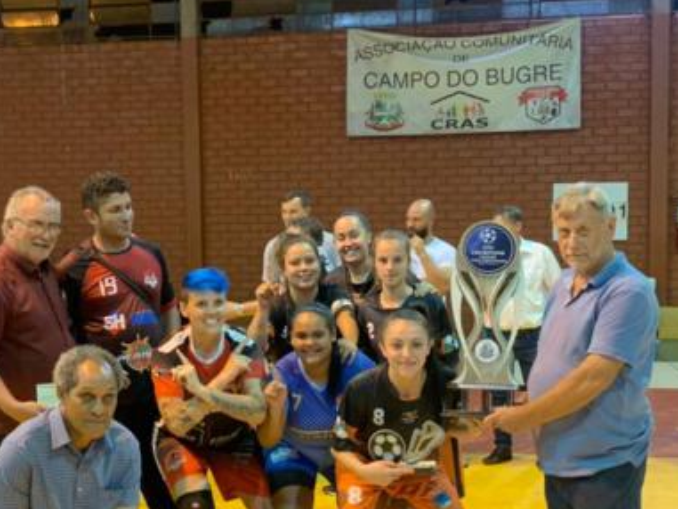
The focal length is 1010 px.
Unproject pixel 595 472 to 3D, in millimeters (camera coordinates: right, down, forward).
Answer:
(846, 724, 3371)

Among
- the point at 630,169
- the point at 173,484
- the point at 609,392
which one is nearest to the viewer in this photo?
the point at 609,392

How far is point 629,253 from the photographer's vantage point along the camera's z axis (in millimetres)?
13829

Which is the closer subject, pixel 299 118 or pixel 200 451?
pixel 200 451

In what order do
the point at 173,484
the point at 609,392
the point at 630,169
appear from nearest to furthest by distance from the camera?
the point at 609,392
the point at 173,484
the point at 630,169

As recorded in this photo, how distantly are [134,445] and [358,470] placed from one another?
94 centimetres

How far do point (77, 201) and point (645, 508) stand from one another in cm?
1076

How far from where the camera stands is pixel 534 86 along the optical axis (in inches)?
540

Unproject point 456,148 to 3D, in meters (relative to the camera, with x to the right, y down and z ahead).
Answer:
(1.58, -1.43, 13.90)

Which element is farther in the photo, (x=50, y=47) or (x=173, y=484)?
(x=50, y=47)

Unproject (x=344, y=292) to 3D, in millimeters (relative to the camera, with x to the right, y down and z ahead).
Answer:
(23, 193, 5040)

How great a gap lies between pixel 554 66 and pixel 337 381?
33.1 feet

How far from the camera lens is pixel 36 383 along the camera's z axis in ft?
13.3

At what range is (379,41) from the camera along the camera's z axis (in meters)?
13.9

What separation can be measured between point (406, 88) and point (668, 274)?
4.29 meters

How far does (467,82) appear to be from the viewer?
13776 mm

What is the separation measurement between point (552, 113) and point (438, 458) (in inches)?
400

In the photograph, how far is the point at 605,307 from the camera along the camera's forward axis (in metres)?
3.33

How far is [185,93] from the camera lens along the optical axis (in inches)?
562

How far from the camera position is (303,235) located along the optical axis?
4974 millimetres

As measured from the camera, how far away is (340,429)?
4038mm

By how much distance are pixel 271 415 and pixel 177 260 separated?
34.5 ft

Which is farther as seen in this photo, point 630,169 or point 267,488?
point 630,169
